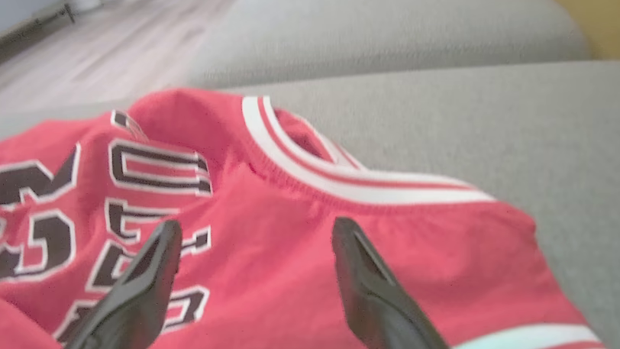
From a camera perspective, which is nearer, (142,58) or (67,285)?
(67,285)

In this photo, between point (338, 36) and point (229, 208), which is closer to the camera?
point (229, 208)

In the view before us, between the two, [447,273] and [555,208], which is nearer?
[447,273]

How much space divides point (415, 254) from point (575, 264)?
0.069 metres

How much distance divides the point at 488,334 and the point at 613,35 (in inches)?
21.09

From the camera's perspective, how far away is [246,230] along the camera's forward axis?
0.178 metres

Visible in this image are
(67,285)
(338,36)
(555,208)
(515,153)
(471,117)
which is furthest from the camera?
(338,36)

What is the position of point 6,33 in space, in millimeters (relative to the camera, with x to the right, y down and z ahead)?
(-1791, -848, 2021)

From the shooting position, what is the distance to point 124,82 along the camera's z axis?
149.9 centimetres

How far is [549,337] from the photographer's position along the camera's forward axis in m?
0.137

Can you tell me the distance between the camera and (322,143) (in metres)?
0.217

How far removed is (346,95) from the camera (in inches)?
12.91

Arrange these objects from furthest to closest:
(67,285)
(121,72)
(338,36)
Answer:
(121,72), (338,36), (67,285)

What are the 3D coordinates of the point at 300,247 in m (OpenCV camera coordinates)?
(-0.005, 0.034, 0.176)

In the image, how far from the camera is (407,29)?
52.6 cm

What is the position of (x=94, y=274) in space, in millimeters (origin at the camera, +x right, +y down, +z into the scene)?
(-100, 46, 159)

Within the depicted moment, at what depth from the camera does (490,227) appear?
6.63 inches

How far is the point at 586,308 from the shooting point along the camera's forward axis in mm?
158

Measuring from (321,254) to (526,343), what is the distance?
7.9 centimetres

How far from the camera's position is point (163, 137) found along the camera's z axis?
228 millimetres

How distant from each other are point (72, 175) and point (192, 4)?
103.51 inches

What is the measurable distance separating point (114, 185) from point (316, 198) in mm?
107

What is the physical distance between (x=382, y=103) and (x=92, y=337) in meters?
0.277
